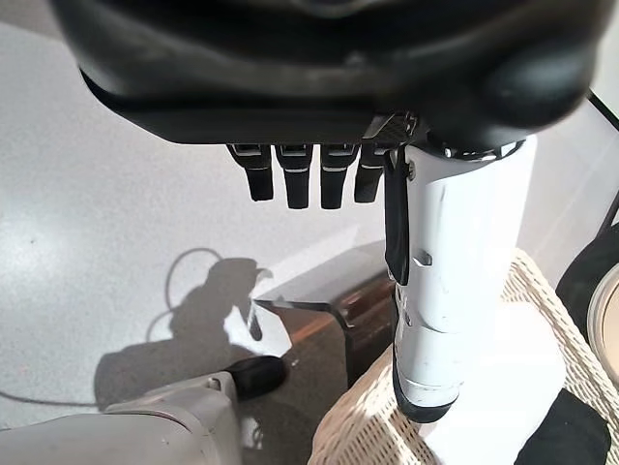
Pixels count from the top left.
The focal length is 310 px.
Q: Report the depth value at point (534, 194). (Unit: inches)
A: ~45.4 inches
Q: Report the depth value at point (248, 318). (Unit: inches)
A: ~25.4 inches
Q: Report the depth value at point (132, 264). (Unit: inches)
A: ~24.0 inches
Q: Report the depth value at point (49, 365). (Unit: inches)
A: ~20.7 inches
Q: Report the depth value at point (215, 346). (Unit: inches)
A: ~24.0 inches
Q: Report the depth value at point (33, 329). (Unit: inches)
A: ~21.0 inches
Q: Depth to point (46, 163), please. (Unit: inches)
A: ~24.5 inches
Q: Calculate the distance from point (215, 346) to point (33, 329). (Unit: inches)
A: ~12.0 inches
